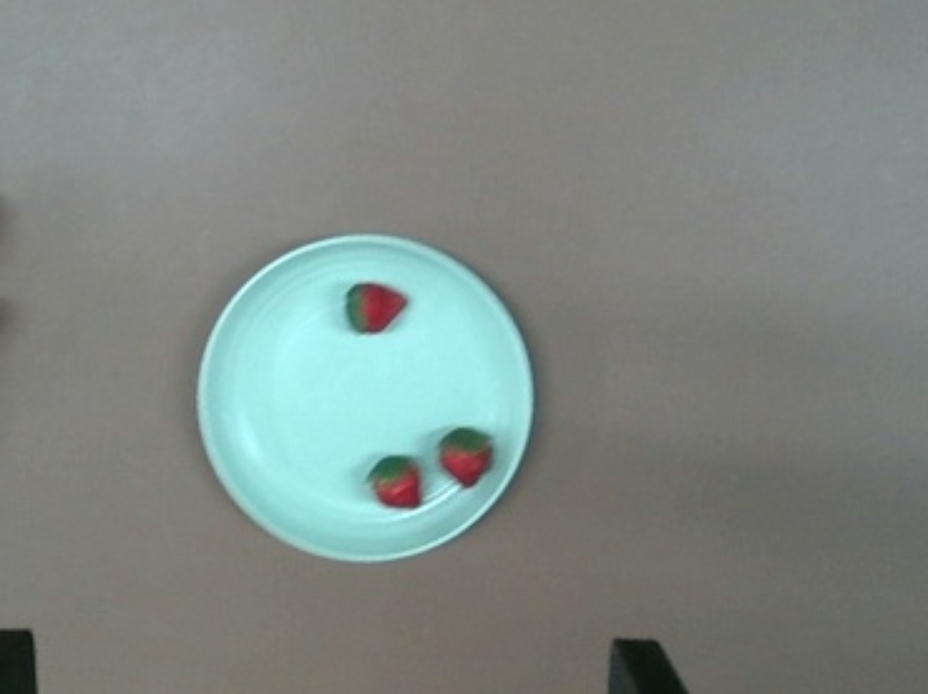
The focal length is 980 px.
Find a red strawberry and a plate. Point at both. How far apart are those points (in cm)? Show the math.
Red strawberry: at (464, 451), depth ≈ 58.3 cm
Plate: at (308, 401), depth ≈ 60.8 cm
Gap in the image plane ≈ 9.9 cm
Depth gap = 60.8 − 58.3 = 2.5 cm
Straight-line distance = √(gap in the image plane² + depth gap²) = √(9.9² + 2.5²) = 10.2 cm
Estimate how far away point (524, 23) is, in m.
0.574
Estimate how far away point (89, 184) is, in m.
0.598
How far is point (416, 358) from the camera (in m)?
0.602
